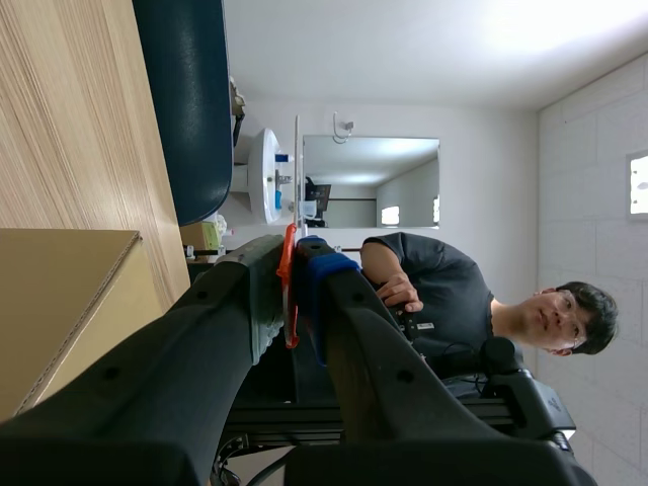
<question>Going by depth from the camera, is the person located at x=456, y=294 the nearer one relative to the box located at x=61, y=294?
[A] No
[B] Yes</question>
<answer>A</answer>
<question>How far from the camera would you say the surface at x=350, y=32 is?
[A] 20.1 ft
[B] 6.0 ft
[C] 10.9 ft</question>
<answer>B</answer>
<question>need distance the person located at x=456, y=294 to the box located at x=61, y=294
[A] 3.6 ft
[B] 2.2 ft</question>
<answer>A</answer>
